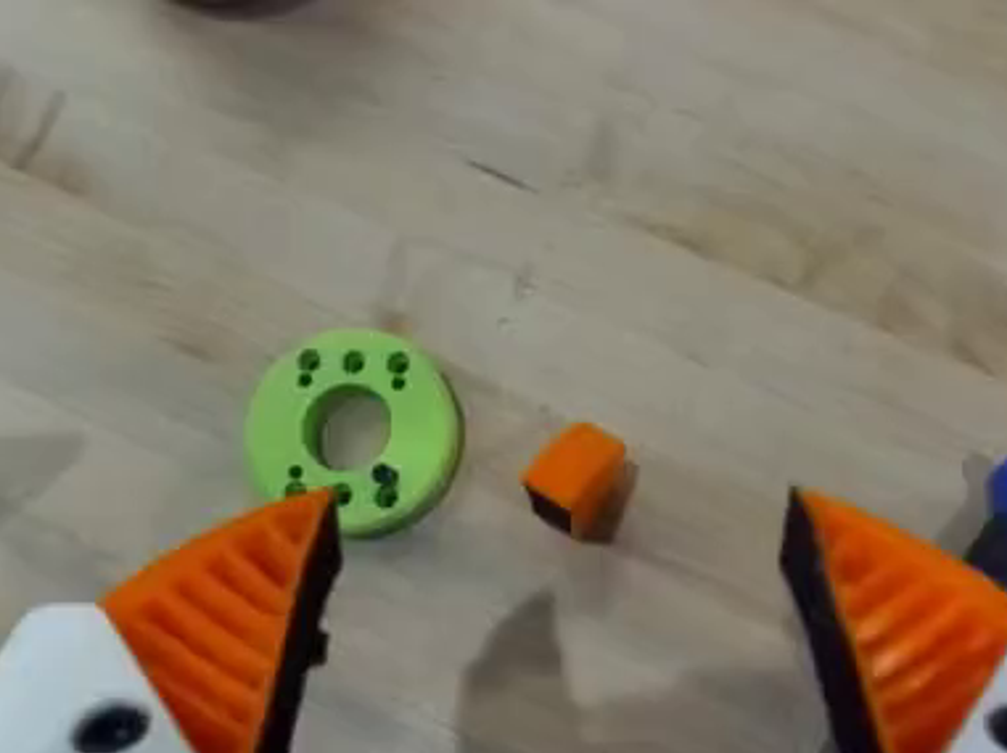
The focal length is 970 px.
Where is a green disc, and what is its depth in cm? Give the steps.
Position in the image: (347, 360)
Edges: (260, 381), (450, 473)
Size in the image = sqrt((450 - 260)^2 + (473 - 381)^2) = 211 px
Physical size ≈ 9.2 cm
Distance = focal length * physical size / size in the image = 970 * 9.2 / 211 = 42.3 cm
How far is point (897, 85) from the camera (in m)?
0.446
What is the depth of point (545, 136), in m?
0.451
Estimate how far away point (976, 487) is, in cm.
40.7
